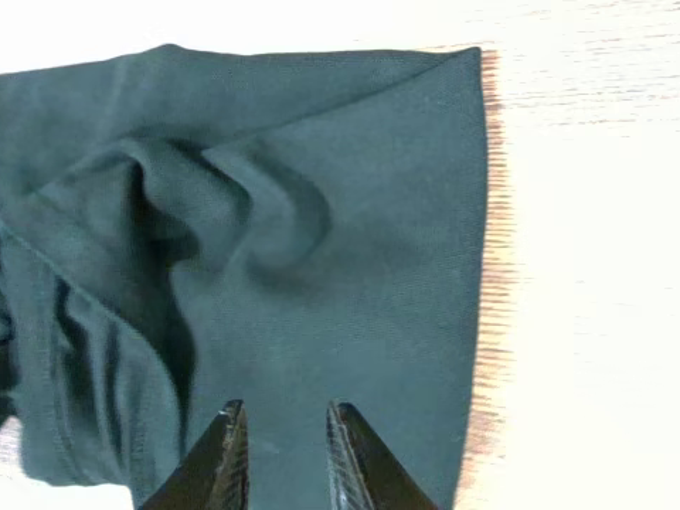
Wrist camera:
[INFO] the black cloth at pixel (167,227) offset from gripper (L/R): Left: 56 millimetres
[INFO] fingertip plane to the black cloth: 111 millimetres
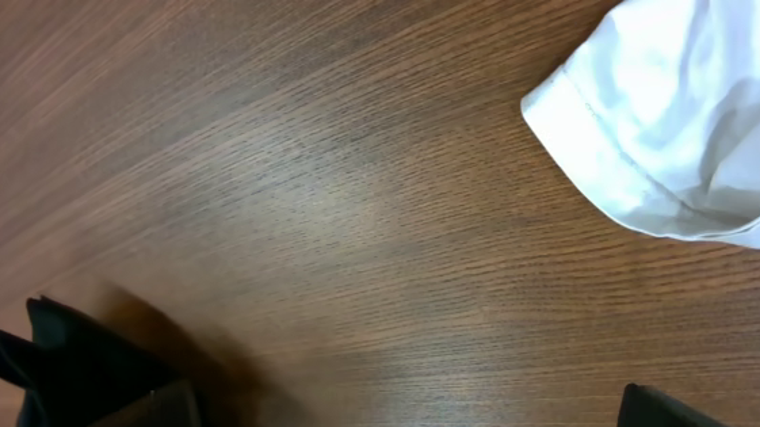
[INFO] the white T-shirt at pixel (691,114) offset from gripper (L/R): Right: 100 millimetres
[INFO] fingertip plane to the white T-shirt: 94 millimetres
